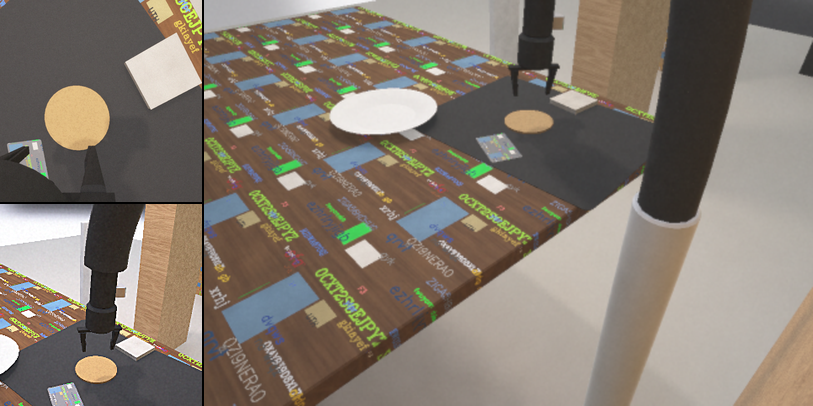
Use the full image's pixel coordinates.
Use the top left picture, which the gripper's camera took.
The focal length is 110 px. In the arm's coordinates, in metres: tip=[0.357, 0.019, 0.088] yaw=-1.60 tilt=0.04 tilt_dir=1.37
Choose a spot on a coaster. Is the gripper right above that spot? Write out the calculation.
Coaster: at (77, 117)
Going straight down, the gripper lands at: (76, 127)
Gap right in the image ≈ 0.003 m
Gap up in the image ≈ 0.014 m
Image right, in the arm's axes = (cos(yaw), sin(yaw)) = (cos(-1.60), sin(-1.60)) = (-0.029, -1.000)
Image up, in the arm's axes = (-sin(yaw), cos(yaw)) = (1.000, -0.029)
Move = gap right · image right + gap up · image up = 0.003 · (-0.029, -1.000) + 0.014 · (1.000, -0.029) = (0.014, -0.003) m
Goal = tip + move = (0.357, 0.019) + (0.014, -0.003) = (0.371, 0.016) m
Length of the move = √(0.014² + (-0.003)²) = 0.014 m
Lined up (within 0.02 m)? 0.014 < 0.02, so yes
